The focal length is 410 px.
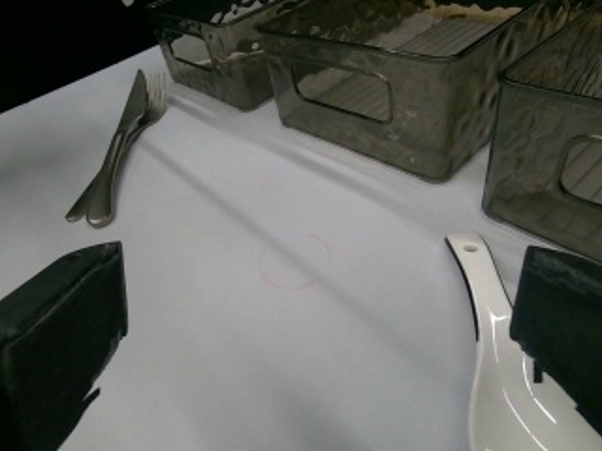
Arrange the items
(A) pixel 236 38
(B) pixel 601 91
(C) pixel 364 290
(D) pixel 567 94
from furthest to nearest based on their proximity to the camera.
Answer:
1. (A) pixel 236 38
2. (B) pixel 601 91
3. (C) pixel 364 290
4. (D) pixel 567 94

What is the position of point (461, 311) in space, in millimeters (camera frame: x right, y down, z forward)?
(71, 38, 185)

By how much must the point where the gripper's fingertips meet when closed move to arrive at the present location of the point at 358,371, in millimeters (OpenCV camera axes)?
(22, 55, 61)

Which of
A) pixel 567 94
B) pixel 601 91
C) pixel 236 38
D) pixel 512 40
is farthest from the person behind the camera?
pixel 236 38

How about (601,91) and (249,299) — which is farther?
(601,91)

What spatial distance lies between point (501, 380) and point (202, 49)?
1.097 ft

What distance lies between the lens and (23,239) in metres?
0.29

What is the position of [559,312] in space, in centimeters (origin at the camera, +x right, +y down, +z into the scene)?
(4.7, 1.6, 7.7)

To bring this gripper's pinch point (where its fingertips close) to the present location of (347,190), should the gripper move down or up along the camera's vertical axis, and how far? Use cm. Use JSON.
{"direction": "up", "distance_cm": 2.8}

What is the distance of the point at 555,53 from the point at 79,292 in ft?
0.77

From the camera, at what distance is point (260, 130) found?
0.34 metres

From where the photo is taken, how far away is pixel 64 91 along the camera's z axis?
50.3cm

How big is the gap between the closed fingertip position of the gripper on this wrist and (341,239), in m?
0.12

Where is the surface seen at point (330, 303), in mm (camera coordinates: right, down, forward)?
(14, 38, 201)

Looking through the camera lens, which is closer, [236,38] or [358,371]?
[358,371]

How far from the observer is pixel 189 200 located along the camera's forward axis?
0.28 metres

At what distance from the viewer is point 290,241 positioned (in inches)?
9.30

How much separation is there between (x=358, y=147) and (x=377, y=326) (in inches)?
5.31

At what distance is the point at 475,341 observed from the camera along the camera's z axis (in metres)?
0.17

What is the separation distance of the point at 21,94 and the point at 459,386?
1097 mm

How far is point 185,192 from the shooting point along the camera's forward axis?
29.1 cm

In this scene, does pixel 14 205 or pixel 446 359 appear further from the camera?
pixel 14 205

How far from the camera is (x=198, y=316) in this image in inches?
8.22

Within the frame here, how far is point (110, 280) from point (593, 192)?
241 mm

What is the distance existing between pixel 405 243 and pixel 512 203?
5.5 centimetres

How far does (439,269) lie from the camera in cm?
20.4

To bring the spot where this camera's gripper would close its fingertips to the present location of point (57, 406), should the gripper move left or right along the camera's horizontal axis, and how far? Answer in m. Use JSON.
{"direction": "left", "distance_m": 0.040}
